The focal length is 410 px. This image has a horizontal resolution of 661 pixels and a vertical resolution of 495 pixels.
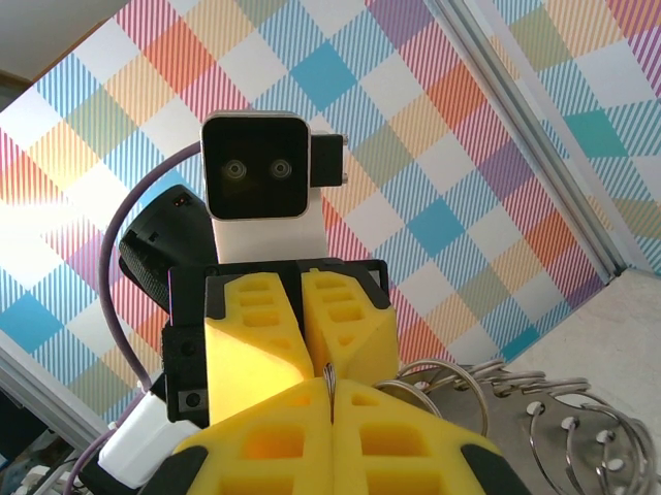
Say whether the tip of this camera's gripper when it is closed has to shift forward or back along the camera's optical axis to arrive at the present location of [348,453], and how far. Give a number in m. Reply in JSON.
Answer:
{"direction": "back", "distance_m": 0.031}

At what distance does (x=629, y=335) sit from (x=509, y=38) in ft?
1.736

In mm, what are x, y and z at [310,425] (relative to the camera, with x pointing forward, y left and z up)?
(71, 3, -31)

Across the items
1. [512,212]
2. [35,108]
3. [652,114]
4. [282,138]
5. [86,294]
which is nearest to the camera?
[282,138]

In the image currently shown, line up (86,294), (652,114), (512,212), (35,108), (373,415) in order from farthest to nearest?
(512,212), (86,294), (35,108), (652,114), (373,415)

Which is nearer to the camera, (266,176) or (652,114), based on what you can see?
(266,176)

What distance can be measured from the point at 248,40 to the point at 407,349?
651 millimetres

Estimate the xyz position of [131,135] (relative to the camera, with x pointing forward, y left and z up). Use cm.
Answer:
(69.3, 33.4, 19.5)

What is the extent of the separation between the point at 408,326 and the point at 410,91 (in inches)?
17.77

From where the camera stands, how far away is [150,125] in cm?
69.4

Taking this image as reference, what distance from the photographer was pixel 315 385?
0.086m

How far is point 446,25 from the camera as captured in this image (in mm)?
716

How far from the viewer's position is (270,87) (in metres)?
0.705

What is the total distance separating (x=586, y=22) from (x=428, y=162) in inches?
12.23

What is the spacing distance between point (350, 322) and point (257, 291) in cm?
3.5

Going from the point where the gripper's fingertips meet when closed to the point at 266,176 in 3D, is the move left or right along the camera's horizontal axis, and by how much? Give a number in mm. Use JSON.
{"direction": "left", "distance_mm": 25}

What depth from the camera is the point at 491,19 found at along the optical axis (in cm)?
66.1

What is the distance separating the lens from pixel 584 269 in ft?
2.777

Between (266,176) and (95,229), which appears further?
(95,229)

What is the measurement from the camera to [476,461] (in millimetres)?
59

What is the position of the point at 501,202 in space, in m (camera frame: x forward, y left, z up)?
(0.794, -0.345, 0.091)

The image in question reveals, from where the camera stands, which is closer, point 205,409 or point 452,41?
point 205,409

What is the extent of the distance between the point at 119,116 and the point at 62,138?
103 millimetres

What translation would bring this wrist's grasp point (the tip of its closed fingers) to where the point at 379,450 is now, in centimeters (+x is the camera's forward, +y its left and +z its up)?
(-2.0, -0.8, -0.1)

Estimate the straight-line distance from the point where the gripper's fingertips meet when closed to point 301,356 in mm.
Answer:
13

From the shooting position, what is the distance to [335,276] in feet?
0.484

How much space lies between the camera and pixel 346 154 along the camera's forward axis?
0.741 m
